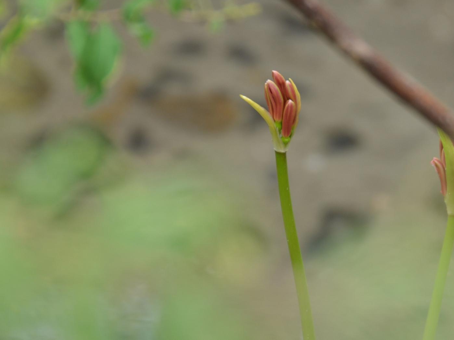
depth to the yellow-green bract at pixel column 452, row 176 ... 33 cm
Euclidean distance the unopened bud cluster at pixel column 279, row 109 to the spot at column 414, row 261 ... 12 cm
the spot at column 414, row 261 observed depth ... 39 cm
the unopened bud cluster at pixel column 279, row 109 depth estimate ... 31 cm
